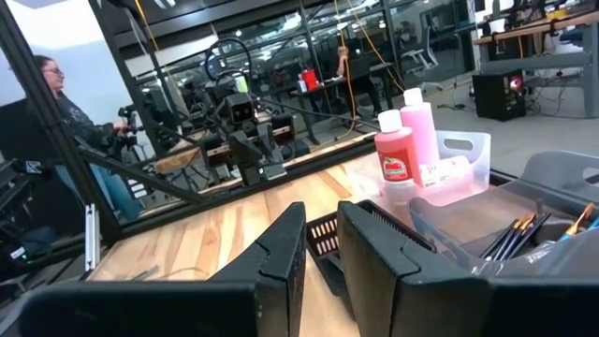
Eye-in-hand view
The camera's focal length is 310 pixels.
<question>Compute the distance along the gripper's forward axis from the finger tips to the black basket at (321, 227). Use inches. Roughly is fine.</question>
<answer>11</answer>
